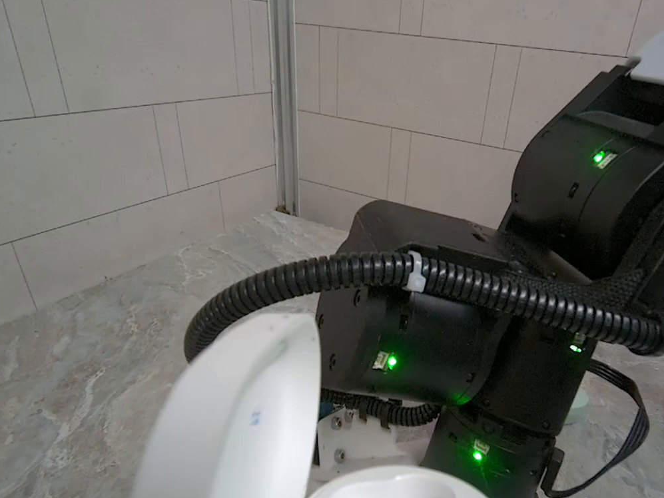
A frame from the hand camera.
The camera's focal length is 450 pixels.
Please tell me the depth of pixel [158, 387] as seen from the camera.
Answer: 46.5 cm
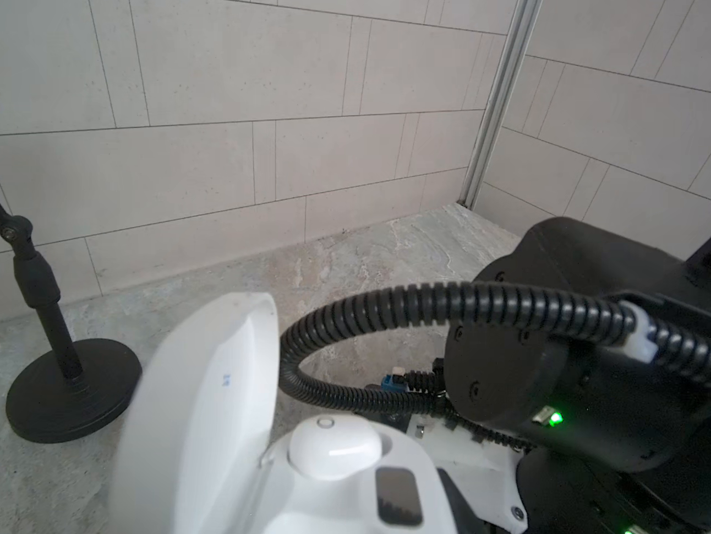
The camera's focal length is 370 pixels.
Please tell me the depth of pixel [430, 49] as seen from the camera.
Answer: 66.5 cm
